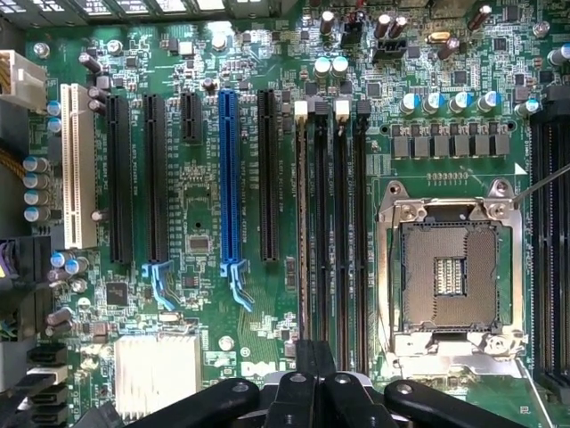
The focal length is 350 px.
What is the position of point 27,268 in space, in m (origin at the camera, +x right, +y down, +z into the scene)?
(-0.133, 0.026, 0.179)

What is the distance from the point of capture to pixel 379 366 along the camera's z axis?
0.190m

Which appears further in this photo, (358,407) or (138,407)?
(138,407)

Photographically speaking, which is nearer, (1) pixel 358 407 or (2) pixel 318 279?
(1) pixel 358 407

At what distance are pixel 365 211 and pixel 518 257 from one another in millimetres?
85

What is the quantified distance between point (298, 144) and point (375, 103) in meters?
0.048

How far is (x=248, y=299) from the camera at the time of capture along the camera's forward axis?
194 millimetres

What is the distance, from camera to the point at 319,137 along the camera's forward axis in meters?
0.185

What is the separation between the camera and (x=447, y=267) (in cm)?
18.7

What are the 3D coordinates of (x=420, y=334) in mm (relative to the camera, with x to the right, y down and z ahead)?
(73, 62, 187)

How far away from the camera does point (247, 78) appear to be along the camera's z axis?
0.629ft

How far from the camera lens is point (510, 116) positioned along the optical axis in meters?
0.185

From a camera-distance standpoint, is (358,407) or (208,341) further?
(208,341)

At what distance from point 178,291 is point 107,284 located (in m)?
0.041

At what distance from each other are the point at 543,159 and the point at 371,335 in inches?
5.12

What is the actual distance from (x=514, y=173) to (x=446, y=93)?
56mm

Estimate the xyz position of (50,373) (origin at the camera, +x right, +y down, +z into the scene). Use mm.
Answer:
(-128, 85, 190)

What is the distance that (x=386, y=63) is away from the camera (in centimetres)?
18.8

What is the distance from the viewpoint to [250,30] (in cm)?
19.1

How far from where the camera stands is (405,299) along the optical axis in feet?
0.617

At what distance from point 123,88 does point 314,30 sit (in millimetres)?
111
